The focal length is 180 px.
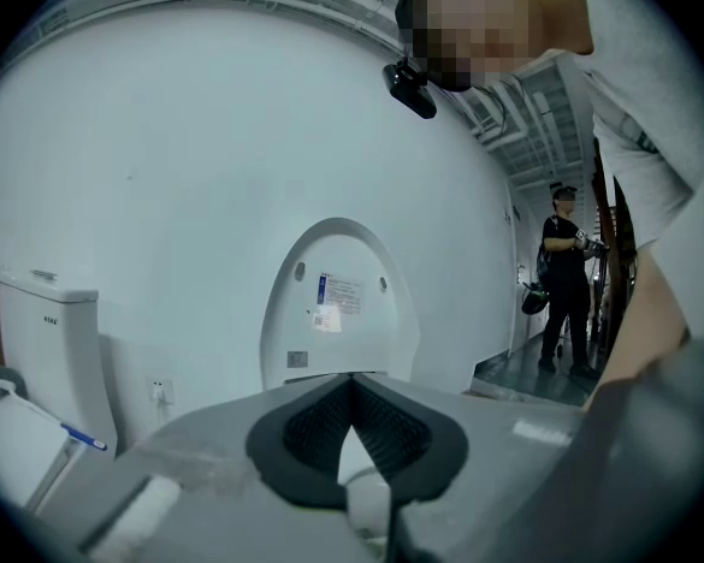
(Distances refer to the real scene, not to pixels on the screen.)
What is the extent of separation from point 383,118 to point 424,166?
32.7 centimetres

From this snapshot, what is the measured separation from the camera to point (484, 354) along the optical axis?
44.38 inches

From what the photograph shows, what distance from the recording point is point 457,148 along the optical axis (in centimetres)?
109.8

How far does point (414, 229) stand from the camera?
2.485 feet

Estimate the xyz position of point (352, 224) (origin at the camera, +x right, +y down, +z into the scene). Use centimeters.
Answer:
(0.1, -17.7, 54.6)

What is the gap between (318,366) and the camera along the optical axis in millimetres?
420

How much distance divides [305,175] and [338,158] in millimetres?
162

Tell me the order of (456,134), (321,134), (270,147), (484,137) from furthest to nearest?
(484,137)
(456,134)
(321,134)
(270,147)

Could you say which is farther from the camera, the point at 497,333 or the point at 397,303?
the point at 497,333

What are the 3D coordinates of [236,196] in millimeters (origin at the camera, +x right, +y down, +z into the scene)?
(-325, -241, 431)

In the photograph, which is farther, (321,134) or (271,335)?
(321,134)

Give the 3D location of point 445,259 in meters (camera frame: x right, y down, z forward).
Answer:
(0.480, -0.113, 0.869)

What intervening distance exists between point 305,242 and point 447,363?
36.49 inches

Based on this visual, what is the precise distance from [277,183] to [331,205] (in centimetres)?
18.4

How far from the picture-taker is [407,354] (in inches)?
19.80

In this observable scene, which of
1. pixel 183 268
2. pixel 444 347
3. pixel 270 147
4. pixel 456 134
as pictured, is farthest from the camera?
pixel 456 134

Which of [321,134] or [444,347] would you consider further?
[444,347]

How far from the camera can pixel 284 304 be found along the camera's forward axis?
0.417 meters

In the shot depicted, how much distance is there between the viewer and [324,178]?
558 mm

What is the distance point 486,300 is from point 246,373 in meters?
1.442

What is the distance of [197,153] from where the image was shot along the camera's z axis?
0.369 m

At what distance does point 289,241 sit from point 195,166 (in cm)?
37.0

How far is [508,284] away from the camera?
1434mm
